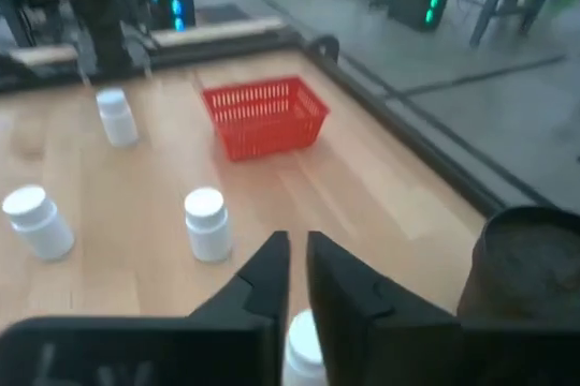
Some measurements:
In the camera's view, shifting the gripper which way, left or right, would widen the sideways gap to the bottle at (38, 221)?
right
After turning this image a quarter turn clockwise, is the bottle at (38, 221) below or above the cap at (204, 202)?
above
